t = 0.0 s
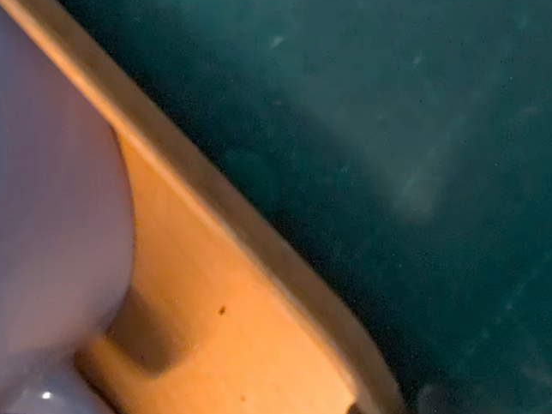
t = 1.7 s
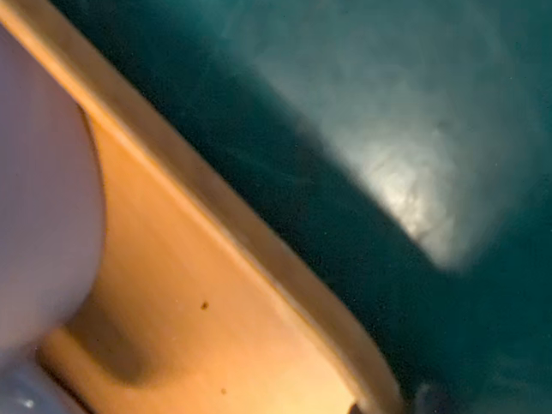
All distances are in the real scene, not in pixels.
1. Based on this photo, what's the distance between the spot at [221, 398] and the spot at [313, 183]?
2.0 inches
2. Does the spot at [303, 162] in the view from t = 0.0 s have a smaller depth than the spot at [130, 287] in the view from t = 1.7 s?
yep
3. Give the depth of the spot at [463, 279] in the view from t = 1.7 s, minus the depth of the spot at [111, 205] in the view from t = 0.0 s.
-0.8 inches
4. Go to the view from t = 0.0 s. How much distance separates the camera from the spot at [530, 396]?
3.5 inches
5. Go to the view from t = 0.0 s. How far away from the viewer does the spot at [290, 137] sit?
3.7 inches
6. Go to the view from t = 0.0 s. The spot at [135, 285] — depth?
4.7 inches
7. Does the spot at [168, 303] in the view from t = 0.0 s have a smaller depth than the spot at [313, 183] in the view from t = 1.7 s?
nope
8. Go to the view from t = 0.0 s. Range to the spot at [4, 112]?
3.7 inches
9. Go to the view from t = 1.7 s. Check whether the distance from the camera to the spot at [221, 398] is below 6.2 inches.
yep
